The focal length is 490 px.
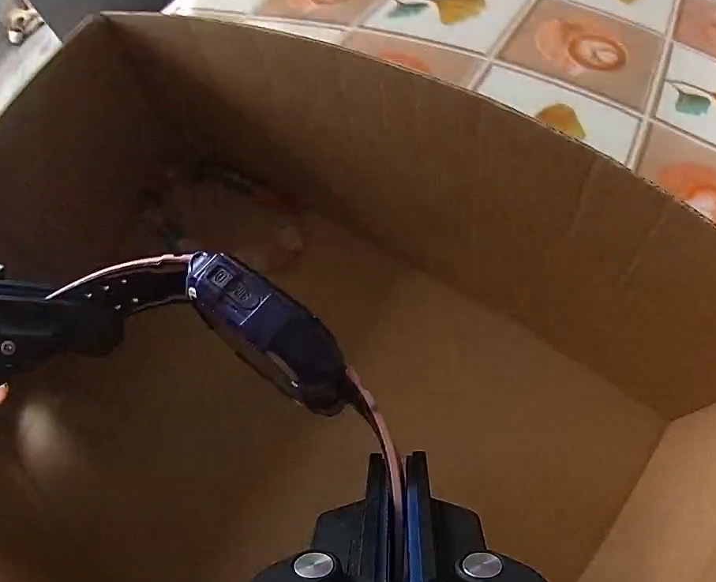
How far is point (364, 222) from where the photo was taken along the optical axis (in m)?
0.203

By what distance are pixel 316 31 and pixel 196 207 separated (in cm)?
15.3

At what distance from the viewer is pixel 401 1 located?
29.8 centimetres

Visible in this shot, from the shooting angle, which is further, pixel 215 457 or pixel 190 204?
pixel 190 204

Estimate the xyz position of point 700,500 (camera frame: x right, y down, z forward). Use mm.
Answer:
(97, 57, 102)

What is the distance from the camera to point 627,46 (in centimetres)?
24.8

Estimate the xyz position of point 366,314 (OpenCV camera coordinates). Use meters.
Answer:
(0.004, 0.010, 0.203)

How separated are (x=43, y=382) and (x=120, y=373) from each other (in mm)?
61

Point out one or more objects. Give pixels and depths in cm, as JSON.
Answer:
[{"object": "box", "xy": [549, 141], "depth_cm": 10.2}, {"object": "watch", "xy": [273, 339], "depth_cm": 10.0}]

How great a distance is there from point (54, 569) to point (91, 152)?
20.2 centimetres

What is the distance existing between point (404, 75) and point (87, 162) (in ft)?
0.578

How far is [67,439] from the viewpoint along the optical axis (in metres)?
0.211

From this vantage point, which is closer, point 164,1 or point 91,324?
point 91,324

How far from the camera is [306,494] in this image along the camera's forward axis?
179 mm

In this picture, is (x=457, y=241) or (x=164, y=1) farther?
(x=164, y=1)

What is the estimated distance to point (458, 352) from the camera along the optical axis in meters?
0.189

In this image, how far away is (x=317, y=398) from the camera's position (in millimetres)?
106

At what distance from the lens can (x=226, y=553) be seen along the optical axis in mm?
175
